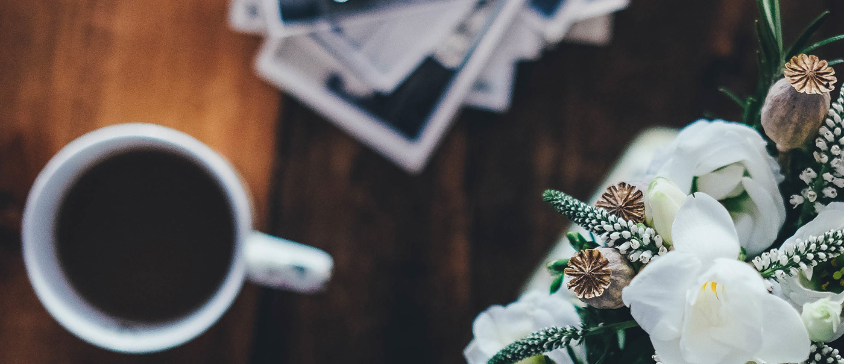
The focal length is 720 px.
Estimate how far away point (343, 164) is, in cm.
32.6
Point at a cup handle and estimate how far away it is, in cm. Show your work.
Location: (286, 263)
Edges: (245, 252), (330, 276)
Size in pixels = sqrt((330 - 245)**2 + (276 - 252)**2) = 88 px
Real size ~ 3.2 cm
Distance = focal length * real size / size in pixels = 720 * 3.2 / 88 = 26.2 cm
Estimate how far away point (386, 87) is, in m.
0.32
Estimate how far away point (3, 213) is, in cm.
30.9
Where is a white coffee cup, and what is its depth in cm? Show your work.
Location: (242, 263)
Edges: (25, 223), (328, 273)
Size in pixels = sqrt((328 - 25)**2 + (273 - 223)**2) = 307 px
Real size ~ 11.0 cm
Distance = focal length * real size / size in pixels = 720 * 11.0 / 307 = 25.8 cm
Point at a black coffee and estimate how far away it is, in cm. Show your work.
Location: (146, 235)
Edges: (58, 228), (232, 243)
Size in pixels = sqrt((232 - 58)**2 + (243 - 228)**2) = 175 px
Real size ~ 7.0 cm
Distance = focal length * real size / size in pixels = 720 * 7.0 / 175 = 28.8 cm
